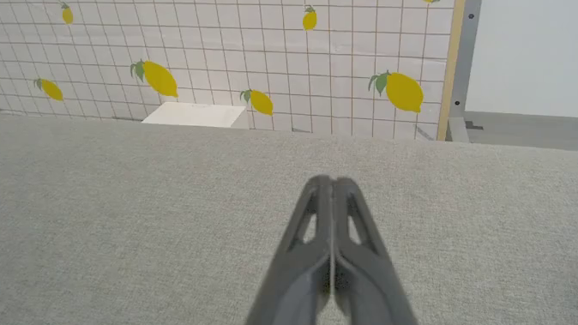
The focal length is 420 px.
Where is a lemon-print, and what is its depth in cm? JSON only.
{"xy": [406, 93], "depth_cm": 93.4}
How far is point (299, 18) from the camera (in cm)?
89.8
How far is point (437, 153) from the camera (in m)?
0.429
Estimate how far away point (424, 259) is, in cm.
29.4
